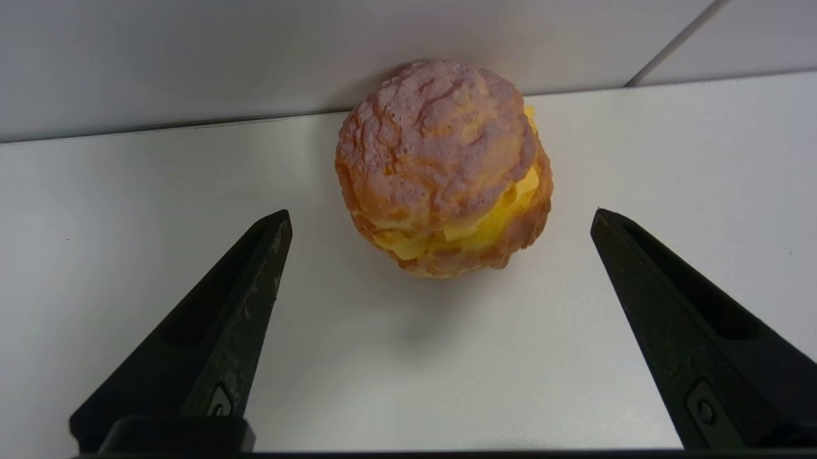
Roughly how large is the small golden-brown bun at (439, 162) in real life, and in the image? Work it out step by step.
Physical size: about 7.2 cm
Endpoints: (402, 71), (481, 266)
Size in the image = sqrt((481 - 402)^2 + (266 - 71)^2) = 210 px
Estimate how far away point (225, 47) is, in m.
0.135
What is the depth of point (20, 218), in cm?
19.3
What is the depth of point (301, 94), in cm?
17.0
